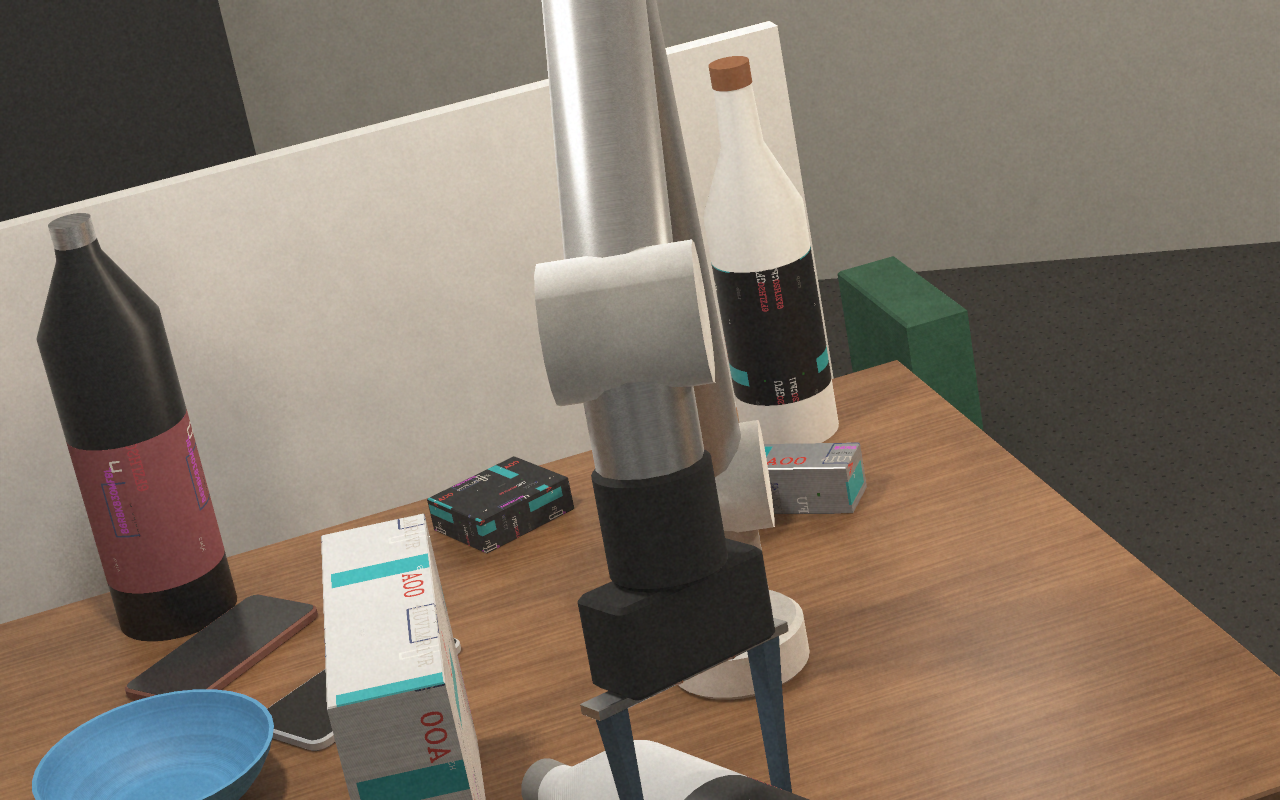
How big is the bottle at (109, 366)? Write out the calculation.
Actual size ≈ 31.7 cm
Opposite edges: (66, 215), (187, 634)
Size in the image = sqrt((187 - 66)^2 + (634 - 215)^2) = 436 px
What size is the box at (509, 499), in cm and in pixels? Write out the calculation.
Actual size ≈ 9.8 cm
Opposite edges: (442, 532), (560, 475)
Size in the image = sqrt((560 - 442)^2 + (532 - 475)^2) = 131 px
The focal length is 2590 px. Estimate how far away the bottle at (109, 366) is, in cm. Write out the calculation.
Distance from the camera = focal length * actual size / size in the image = 2590 * 31.7 / 436 = 188.3 cm
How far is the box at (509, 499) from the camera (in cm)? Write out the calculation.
Distance from the camera = focal length * actual size / size in the image = 2590 * 9.8 / 131 = 193.8 cm
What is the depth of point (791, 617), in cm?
167.3
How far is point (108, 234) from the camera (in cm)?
208.8
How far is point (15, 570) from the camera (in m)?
2.161
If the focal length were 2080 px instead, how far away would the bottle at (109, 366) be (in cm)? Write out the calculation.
Distance from the camera = focal length * actual size / size in the image = 2080 * 31.7 / 436 = 151.2 cm
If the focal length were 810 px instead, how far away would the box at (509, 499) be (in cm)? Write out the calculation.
Distance from the camera = focal length * actual size / size in the image = 810 * 9.8 / 131 = 60.6 cm
